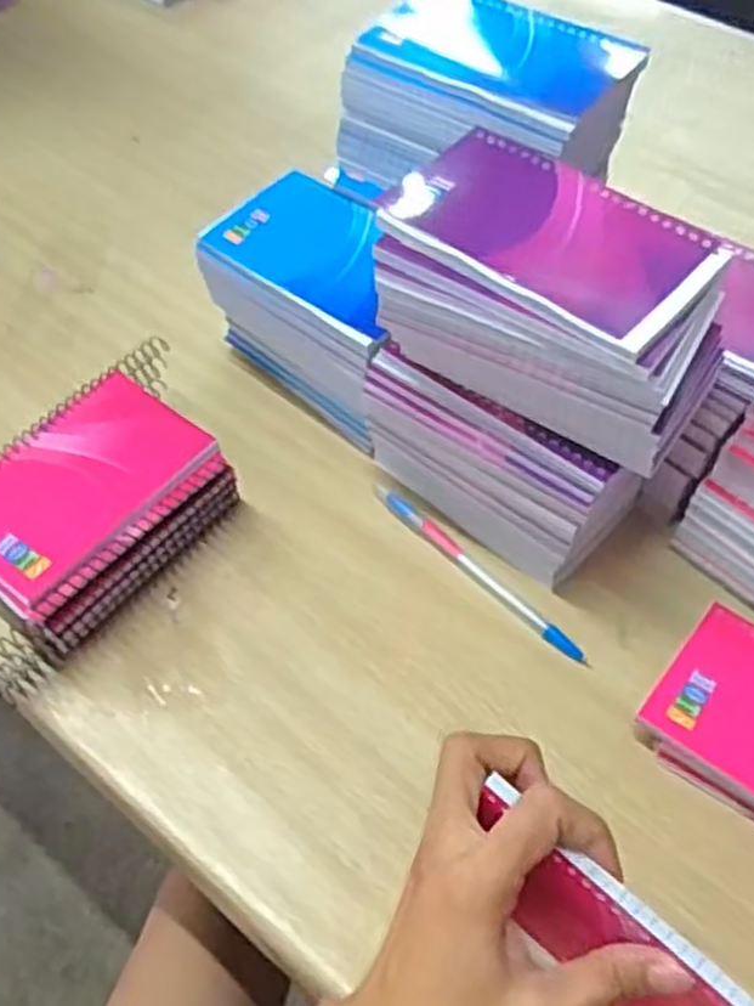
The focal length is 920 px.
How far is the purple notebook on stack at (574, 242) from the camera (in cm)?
39.3
